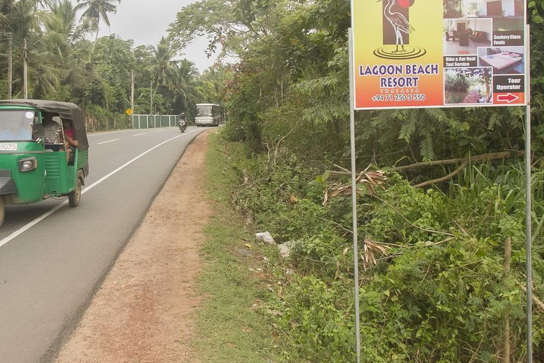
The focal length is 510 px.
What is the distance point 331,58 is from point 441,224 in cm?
508

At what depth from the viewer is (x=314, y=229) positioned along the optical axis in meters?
7.44

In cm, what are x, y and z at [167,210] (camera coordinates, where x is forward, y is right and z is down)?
(989, -201, 55)

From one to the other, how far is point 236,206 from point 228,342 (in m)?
6.05

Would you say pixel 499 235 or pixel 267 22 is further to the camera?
pixel 267 22

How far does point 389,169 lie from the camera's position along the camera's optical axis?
6.83 metres

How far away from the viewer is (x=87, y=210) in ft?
33.0

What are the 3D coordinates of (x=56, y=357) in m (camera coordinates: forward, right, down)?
(4.19, -1.75, 1.43)

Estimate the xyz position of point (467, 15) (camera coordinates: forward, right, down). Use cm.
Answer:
(391, 149, -127)

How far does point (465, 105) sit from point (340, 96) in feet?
13.8

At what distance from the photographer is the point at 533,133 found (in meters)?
6.42

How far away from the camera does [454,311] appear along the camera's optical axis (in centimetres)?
465

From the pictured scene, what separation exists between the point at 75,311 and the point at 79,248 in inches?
96.9

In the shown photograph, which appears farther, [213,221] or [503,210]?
[213,221]

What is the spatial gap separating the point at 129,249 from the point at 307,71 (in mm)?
5244

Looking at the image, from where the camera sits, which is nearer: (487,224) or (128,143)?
(487,224)

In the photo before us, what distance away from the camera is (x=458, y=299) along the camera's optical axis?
4616mm

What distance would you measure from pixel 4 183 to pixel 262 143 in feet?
27.7

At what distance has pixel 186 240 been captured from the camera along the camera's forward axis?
768 centimetres

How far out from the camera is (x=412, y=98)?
12.8 feet

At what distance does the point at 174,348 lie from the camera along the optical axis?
4.34m

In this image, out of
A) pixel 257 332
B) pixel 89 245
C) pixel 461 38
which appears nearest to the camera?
pixel 461 38

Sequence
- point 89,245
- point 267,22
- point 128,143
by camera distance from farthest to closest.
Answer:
point 128,143 → point 267,22 → point 89,245
